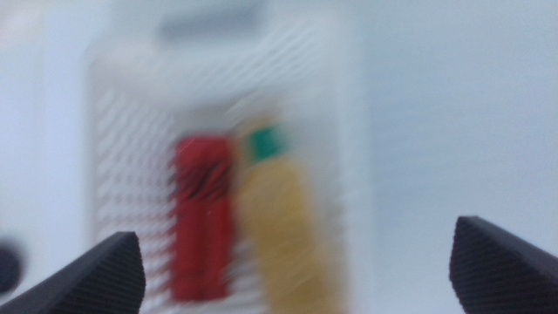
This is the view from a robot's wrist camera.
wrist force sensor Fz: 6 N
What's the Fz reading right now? The wrist force sensor reads 6 N on Fz.
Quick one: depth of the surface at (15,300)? 0.082m
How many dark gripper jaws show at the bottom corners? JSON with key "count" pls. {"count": 2}
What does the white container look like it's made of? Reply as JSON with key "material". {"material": "plastic"}
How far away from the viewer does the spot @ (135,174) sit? 0.340m
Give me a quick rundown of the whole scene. The view is very blurry and shows a white container on a pale surface, with a red item and a yellowish item with a green patch inside it. Dark gripper jaws show at the bottom corners, and part of a dark rounded shape is at the left edge.
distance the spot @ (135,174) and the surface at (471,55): 0.343m
